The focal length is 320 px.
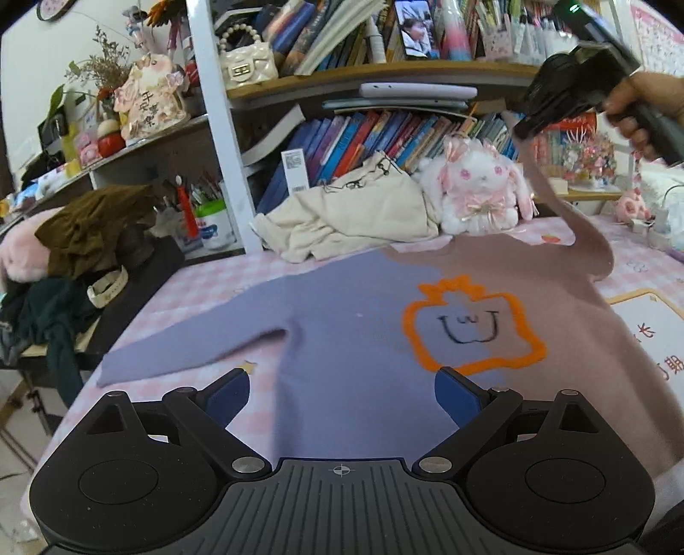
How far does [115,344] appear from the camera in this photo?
415mm

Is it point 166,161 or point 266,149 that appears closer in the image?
point 266,149

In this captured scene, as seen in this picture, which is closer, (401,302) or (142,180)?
(401,302)

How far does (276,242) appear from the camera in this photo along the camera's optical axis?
56.3 cm

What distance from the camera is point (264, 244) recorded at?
1.951 ft

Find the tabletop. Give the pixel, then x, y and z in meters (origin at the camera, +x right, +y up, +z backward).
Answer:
[187, 290], at (-0.279, 0.008, -0.530)

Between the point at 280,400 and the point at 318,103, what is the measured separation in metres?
0.57

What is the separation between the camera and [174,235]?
27.53 inches

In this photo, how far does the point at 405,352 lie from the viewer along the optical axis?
12.09 inches

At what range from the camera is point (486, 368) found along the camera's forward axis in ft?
0.87

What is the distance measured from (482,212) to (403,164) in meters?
0.20

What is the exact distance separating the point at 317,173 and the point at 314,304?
1.139 feet

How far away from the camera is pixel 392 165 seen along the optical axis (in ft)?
1.91

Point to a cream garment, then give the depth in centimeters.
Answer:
(346,213), 56.4 centimeters

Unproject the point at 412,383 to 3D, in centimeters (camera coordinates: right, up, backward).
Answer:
(6.1, -7.8, -27.1)

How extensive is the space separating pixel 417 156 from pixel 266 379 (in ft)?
1.73

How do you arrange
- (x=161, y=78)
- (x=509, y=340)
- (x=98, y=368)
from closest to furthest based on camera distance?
1. (x=509, y=340)
2. (x=98, y=368)
3. (x=161, y=78)

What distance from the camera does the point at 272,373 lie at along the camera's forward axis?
1.053 ft

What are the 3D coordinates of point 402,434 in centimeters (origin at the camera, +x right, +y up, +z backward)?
(4.6, -10.7, -22.7)

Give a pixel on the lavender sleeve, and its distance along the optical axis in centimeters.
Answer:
(192, 345), 37.8 centimeters

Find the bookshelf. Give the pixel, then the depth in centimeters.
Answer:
(384,72), 47.6 centimeters

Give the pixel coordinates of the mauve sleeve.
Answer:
(569, 221)

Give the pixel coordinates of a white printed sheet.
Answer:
[654,332]
